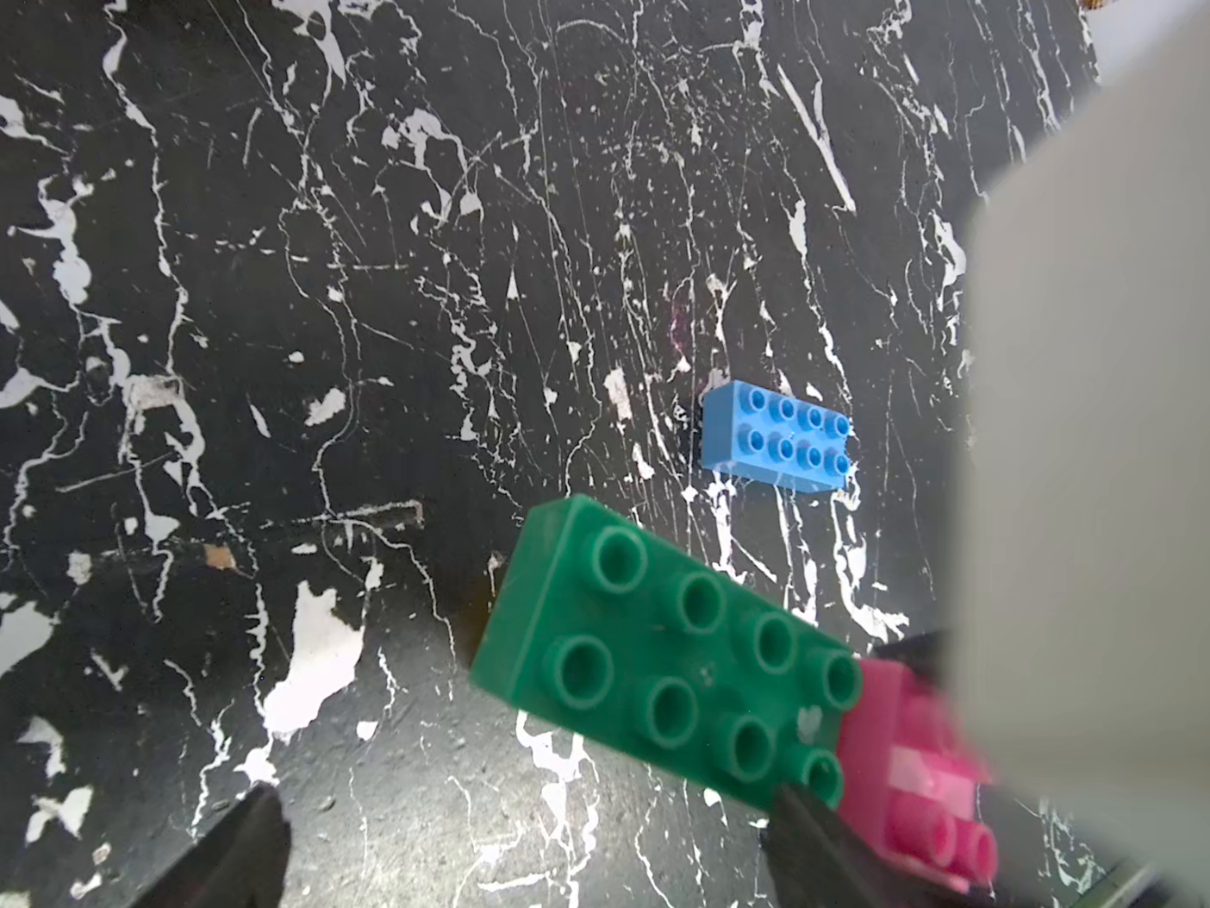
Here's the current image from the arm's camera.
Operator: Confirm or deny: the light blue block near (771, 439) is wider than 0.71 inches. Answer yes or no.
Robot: yes
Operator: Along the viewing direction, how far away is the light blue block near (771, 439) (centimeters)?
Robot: approximately 23.7 centimeters
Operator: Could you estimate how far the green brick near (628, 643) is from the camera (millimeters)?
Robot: approximately 87 millimeters
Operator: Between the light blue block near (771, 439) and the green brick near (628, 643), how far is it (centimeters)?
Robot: approximately 17.6 centimeters
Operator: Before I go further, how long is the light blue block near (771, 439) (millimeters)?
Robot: approximately 65 millimeters
